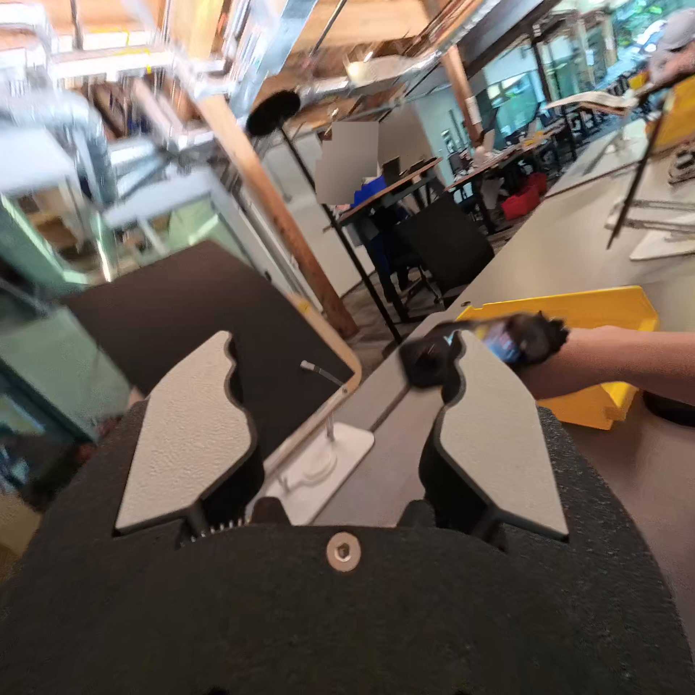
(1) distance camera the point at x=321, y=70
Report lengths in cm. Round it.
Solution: 427
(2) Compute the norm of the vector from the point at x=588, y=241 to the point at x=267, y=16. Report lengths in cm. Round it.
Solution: 289
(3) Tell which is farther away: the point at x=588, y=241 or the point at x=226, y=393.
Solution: point at x=588, y=241
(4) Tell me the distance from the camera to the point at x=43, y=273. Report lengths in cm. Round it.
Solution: 438
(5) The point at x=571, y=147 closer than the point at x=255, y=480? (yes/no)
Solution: no
